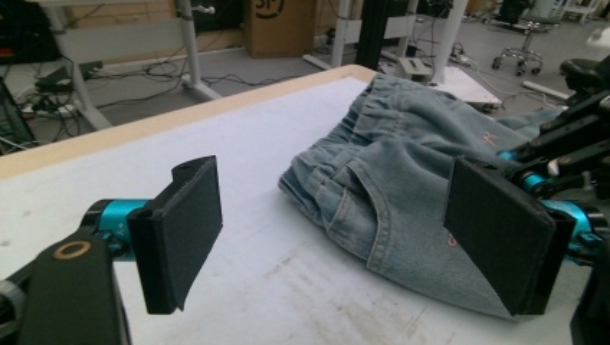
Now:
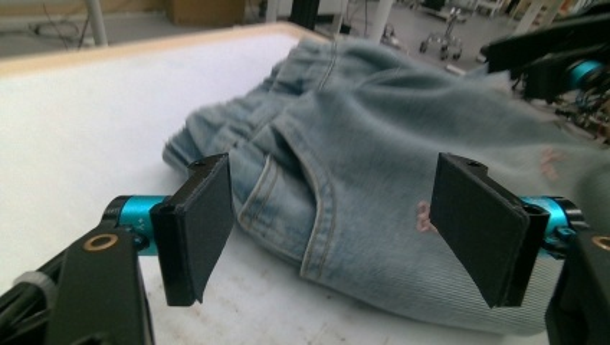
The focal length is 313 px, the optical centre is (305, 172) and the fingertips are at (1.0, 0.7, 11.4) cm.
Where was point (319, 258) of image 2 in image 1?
[378, 260]
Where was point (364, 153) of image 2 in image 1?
[412, 188]
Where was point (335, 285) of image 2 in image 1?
[389, 276]
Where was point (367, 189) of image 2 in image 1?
[413, 214]
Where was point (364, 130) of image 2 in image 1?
[413, 171]
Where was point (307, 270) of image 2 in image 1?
[370, 266]
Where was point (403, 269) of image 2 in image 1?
[434, 271]
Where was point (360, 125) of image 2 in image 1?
[410, 168]
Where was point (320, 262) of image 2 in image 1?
[378, 263]
